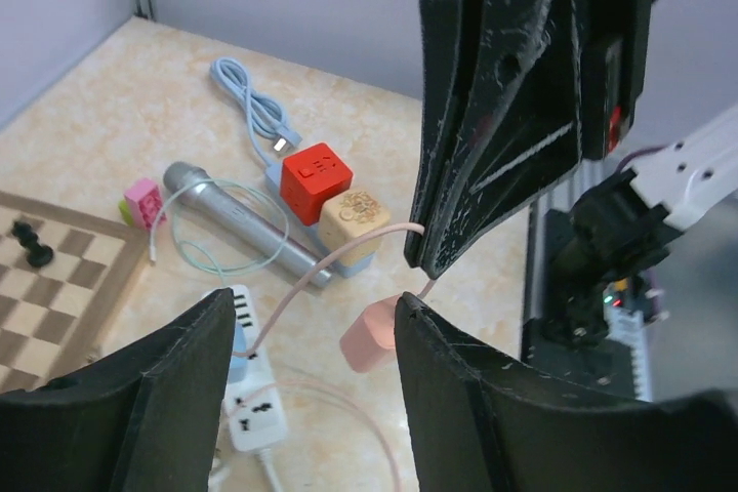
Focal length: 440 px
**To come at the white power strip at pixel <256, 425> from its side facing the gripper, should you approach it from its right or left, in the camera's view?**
Right

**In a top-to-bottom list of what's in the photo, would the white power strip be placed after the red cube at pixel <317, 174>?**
Yes

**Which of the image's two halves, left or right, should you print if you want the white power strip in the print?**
Left

